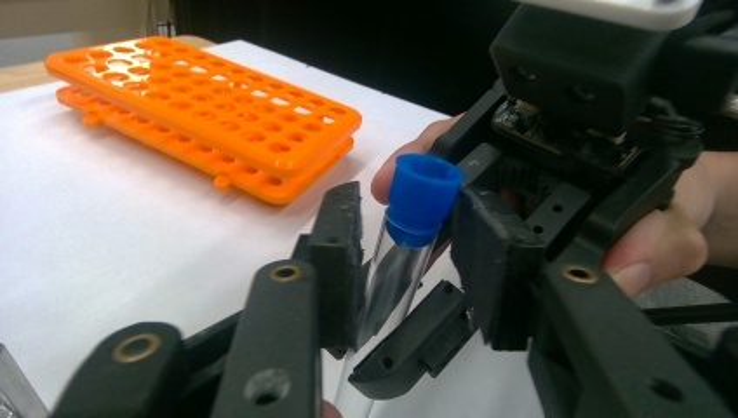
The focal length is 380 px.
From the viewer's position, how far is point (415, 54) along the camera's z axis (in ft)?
3.360

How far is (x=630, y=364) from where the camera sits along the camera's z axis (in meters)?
0.050

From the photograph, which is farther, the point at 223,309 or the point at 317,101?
the point at 317,101

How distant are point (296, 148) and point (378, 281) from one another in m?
0.183

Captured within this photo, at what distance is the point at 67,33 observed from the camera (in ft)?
4.513

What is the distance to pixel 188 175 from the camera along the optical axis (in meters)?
0.302

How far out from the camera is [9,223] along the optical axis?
231 millimetres

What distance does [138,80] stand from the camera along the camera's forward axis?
1.006 ft

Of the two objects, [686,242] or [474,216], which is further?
[686,242]

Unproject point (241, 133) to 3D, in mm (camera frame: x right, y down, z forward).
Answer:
(-93, -55, 274)

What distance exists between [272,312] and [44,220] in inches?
10.22

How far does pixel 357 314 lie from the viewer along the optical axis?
3.44 inches

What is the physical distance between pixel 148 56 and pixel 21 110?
113 mm

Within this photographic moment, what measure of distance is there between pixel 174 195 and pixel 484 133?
0.756 ft

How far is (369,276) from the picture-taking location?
0.114 metres

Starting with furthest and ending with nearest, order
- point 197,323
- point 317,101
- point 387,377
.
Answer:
point 317,101, point 197,323, point 387,377

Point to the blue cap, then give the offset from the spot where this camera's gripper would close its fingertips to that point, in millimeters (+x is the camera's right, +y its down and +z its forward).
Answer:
[423,199], offset (4, -4, -15)

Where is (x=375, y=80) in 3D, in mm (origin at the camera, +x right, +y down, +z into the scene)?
(19, -383, 1129)
